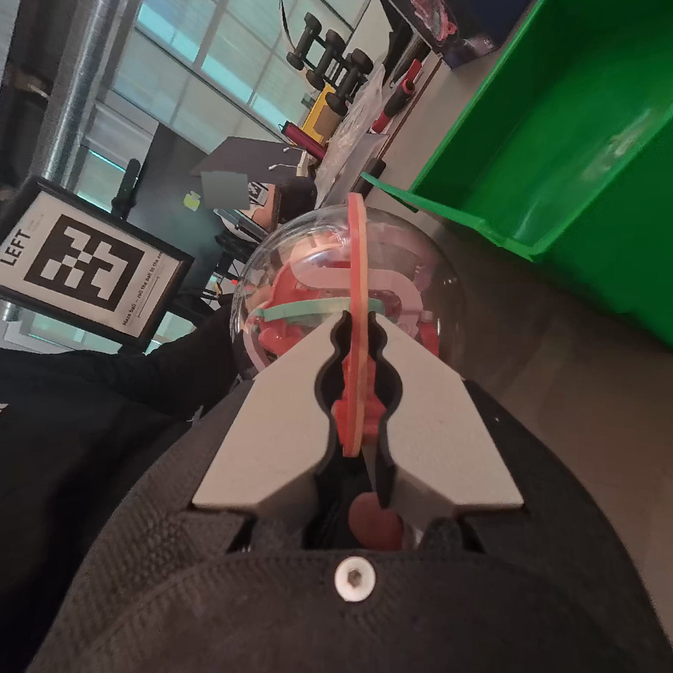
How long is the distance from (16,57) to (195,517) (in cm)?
499.6

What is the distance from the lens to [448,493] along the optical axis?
0.06 meters

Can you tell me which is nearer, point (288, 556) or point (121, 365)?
point (288, 556)

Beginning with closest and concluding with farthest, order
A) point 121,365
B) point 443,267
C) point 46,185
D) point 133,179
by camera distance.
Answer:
1. point 443,267
2. point 121,365
3. point 46,185
4. point 133,179

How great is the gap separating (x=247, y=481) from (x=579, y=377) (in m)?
0.17

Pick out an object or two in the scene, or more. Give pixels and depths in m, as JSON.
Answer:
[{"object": "framed marker card", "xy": [81, 267], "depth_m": 0.726}, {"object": "green bin", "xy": [609, 142], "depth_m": 0.213}, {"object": "maze ball", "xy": [306, 276], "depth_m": 0.160}]

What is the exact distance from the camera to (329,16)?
4.28m

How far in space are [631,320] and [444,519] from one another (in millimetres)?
124

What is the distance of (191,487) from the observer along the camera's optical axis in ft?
0.22

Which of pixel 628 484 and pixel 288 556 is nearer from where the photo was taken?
pixel 288 556

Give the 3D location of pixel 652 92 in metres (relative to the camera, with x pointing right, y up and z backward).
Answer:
(0.198, 0.152, -0.201)

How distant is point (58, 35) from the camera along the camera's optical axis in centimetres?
372.9

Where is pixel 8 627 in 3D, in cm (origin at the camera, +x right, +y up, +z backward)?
(-19.4, -17.4, -20.9)

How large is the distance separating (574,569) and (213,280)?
4.55m

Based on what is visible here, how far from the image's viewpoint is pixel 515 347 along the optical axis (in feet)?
0.67

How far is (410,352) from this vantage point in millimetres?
104

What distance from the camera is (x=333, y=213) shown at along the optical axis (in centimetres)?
17.8

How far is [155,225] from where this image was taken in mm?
3691
